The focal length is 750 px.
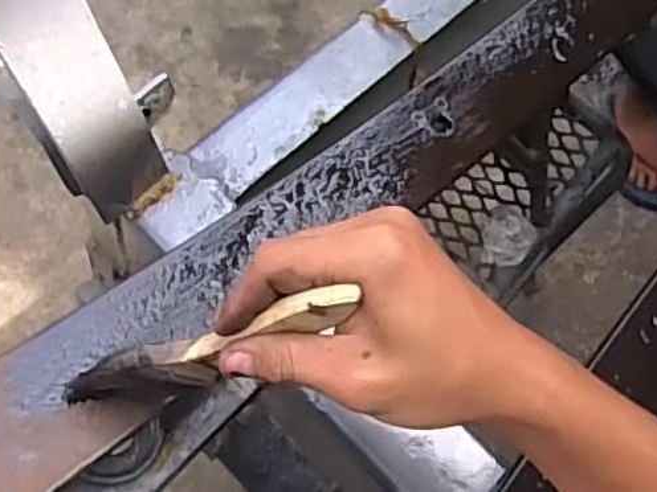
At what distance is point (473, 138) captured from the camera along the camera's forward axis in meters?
0.517

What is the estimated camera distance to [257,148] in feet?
1.540

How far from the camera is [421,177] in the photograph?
0.490 metres

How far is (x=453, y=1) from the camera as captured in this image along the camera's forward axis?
53.7 cm

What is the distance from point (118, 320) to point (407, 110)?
0.244 metres

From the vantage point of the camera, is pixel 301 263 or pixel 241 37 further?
pixel 241 37

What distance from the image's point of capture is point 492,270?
0.973 metres

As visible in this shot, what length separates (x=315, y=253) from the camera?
256 millimetres

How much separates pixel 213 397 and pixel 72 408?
0.324ft

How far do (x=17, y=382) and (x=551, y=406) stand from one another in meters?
0.239

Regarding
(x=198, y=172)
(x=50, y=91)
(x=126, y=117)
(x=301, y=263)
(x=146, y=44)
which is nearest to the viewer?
(x=301, y=263)

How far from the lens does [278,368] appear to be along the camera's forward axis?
0.882 feet

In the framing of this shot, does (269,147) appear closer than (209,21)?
Yes

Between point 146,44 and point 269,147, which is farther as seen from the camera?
point 146,44

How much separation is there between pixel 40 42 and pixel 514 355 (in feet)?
0.840

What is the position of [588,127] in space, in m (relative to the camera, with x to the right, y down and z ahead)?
(0.367, -0.168, 1.074)

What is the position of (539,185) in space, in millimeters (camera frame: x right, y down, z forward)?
(272, -78, 976)

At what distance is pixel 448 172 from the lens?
0.500 meters

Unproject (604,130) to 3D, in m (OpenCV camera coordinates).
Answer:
(0.390, -0.164, 1.075)

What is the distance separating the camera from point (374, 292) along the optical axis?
0.827 feet

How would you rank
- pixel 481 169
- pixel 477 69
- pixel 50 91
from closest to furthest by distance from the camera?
1. pixel 50 91
2. pixel 477 69
3. pixel 481 169

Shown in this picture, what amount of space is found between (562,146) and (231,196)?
2.397 feet

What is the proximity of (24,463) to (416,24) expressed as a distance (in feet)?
1.219
